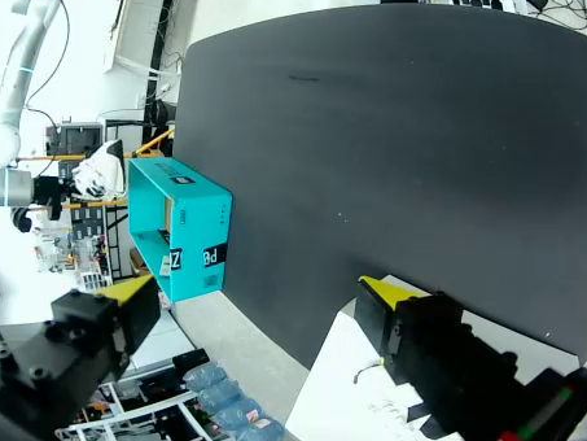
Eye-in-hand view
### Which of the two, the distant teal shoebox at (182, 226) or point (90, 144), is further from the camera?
point (90, 144)

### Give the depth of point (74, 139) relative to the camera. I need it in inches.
78.5 in

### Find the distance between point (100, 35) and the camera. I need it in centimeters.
191.1 cm

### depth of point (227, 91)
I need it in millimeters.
598 mm

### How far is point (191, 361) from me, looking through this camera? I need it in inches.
102.3 in

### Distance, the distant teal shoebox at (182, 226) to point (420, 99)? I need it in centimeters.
51.8 cm

